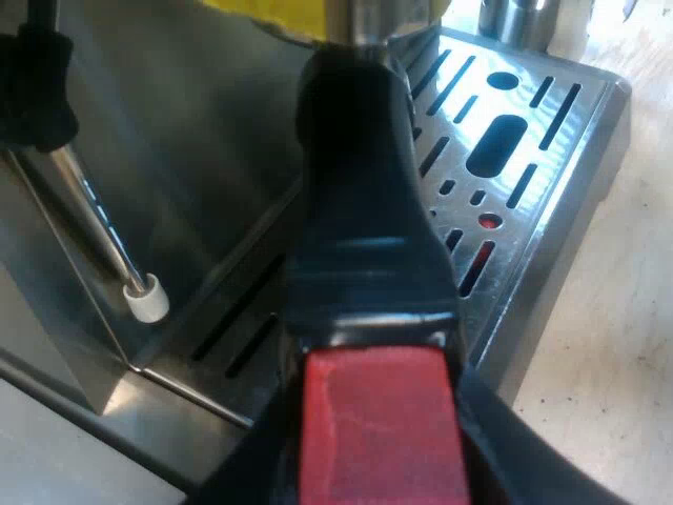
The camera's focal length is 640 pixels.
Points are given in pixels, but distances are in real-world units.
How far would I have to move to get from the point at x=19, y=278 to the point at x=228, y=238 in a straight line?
99 millimeters
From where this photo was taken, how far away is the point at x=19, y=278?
194 millimeters
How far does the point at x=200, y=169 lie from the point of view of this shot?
246 millimeters
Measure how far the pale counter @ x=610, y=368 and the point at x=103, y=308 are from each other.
232 millimeters
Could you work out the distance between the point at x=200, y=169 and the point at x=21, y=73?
95 millimeters
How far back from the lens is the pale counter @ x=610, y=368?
311 millimeters
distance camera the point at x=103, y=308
227 millimeters
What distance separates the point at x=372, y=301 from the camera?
92 millimeters
